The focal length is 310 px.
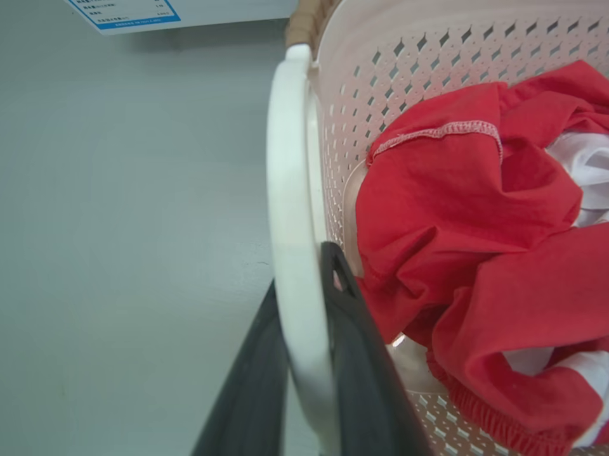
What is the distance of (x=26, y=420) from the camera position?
0.232 m

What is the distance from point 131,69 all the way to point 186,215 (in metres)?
0.137

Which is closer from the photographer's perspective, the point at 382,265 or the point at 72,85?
the point at 382,265

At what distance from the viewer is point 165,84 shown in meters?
0.270

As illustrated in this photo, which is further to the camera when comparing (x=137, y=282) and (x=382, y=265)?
(x=137, y=282)

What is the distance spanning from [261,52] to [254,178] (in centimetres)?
11.1

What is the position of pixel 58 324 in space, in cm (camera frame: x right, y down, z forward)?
(-19.7, 7.8, 24.3)

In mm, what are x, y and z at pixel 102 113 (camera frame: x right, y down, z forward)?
(-173, -98, 269)

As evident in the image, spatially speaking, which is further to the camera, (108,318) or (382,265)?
(108,318)

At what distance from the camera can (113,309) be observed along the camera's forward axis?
24.4 cm

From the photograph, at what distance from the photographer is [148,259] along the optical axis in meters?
0.254

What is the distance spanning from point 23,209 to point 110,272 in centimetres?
9.8

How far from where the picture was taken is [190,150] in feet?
0.876

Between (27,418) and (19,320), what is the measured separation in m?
0.078

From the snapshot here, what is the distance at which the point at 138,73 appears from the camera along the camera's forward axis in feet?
0.891

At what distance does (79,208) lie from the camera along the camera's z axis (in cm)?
26.0

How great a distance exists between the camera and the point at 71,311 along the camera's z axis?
245mm
